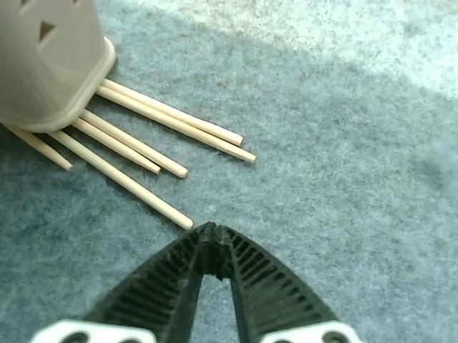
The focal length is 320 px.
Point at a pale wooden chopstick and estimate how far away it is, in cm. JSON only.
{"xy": [26, 136], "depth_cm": 16.9}
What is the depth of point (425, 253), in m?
0.173
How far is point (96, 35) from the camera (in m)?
0.157
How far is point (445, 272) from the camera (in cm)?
17.1
